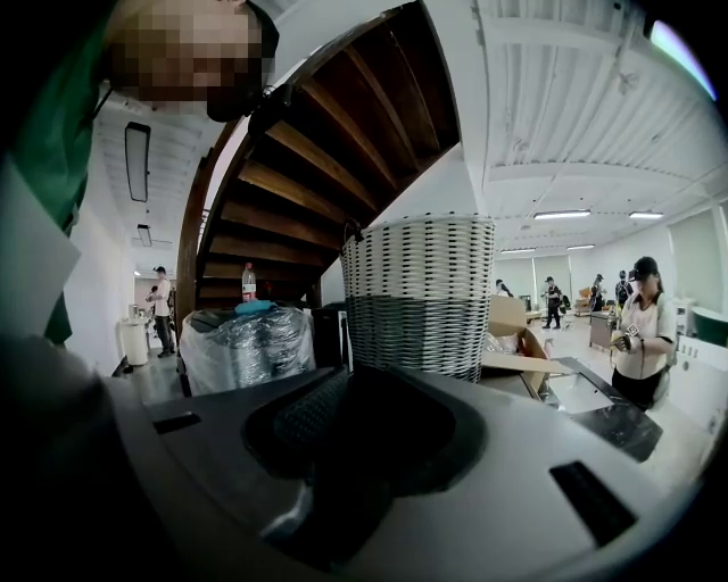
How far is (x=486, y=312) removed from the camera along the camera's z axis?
0.288m

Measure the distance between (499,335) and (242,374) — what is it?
161.4 cm

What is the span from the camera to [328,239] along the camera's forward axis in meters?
1.749

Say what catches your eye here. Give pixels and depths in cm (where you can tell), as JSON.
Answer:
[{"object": "person", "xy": [638, 330]}, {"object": "basket", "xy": [420, 294], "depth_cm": 28.4}]

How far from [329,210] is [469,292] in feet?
4.612

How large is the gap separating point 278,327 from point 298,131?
3.665 feet

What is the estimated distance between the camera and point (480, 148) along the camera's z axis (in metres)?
1.150

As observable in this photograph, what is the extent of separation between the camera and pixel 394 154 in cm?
123.4

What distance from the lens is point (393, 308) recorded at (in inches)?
12.14

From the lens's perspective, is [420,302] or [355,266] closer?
[420,302]

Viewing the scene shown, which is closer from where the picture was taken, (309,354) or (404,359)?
(404,359)

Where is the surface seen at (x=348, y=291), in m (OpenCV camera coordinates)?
(-0.039, 0.013, 0.412)

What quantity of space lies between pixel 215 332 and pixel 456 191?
1.995m

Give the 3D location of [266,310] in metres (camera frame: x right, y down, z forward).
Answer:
(-0.430, 0.109, 0.689)

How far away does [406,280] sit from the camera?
291 millimetres

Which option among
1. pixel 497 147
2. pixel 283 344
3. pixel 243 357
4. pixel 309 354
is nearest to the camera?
pixel 243 357

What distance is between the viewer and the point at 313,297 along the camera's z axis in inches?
90.77

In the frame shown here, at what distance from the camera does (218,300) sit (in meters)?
1.477
